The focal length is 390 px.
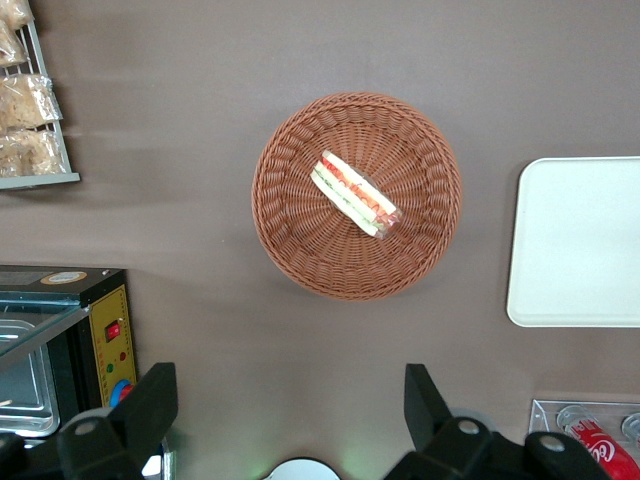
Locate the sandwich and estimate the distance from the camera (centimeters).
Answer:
(357, 193), 49.9 centimeters

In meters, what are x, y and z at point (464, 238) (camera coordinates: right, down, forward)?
(0.220, -0.010, 0.602)

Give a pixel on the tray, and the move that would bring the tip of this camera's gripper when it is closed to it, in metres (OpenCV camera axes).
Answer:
[579, 250], offset (0.408, -0.044, 0.430)

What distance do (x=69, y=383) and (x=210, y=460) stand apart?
312 mm

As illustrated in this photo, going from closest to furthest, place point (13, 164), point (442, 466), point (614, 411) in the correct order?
point (442, 466), point (13, 164), point (614, 411)

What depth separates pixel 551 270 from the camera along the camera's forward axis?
1.980 ft

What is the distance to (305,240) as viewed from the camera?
60.6 centimetres

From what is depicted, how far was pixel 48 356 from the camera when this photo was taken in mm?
558

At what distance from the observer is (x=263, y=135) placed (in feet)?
1.92

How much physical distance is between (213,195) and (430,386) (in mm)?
541

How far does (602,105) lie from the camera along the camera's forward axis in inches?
21.44

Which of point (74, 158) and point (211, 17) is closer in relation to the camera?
point (211, 17)

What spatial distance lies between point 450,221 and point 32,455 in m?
0.52

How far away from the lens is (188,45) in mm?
561

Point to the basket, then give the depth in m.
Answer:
(300,250), 0.605 m

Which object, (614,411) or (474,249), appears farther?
(614,411)

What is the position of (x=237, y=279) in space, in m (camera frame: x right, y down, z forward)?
(-0.141, 0.057, 0.642)

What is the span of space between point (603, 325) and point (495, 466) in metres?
0.67

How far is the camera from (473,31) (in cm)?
53.3

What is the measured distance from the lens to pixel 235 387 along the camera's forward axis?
69.1 centimetres
